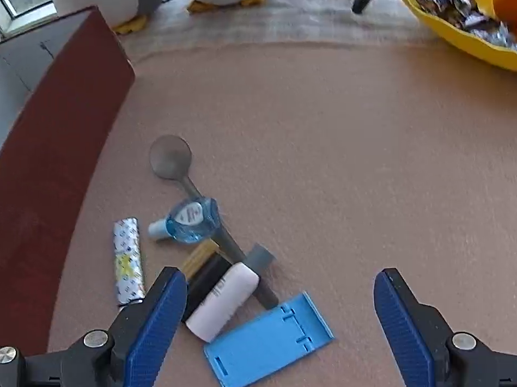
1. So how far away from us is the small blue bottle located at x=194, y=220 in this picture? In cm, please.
It's roughly 22.5 cm from the lens.
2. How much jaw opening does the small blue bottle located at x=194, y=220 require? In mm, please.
About 29 mm across.
